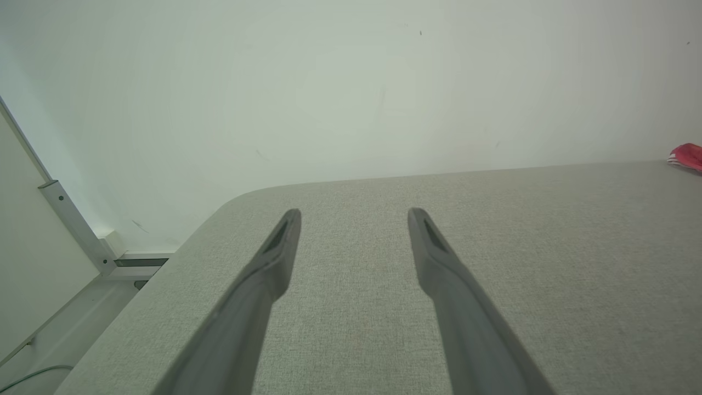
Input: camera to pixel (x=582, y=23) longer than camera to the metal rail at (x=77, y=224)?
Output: No.
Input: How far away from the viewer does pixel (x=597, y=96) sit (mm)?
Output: 574
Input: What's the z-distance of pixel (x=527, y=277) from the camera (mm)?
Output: 266
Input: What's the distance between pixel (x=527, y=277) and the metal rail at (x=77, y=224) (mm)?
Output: 1174
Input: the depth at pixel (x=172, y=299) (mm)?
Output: 314
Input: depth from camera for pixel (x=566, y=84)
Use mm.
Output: 569
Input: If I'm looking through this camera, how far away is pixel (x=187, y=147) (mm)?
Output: 723
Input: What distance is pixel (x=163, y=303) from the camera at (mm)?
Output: 311
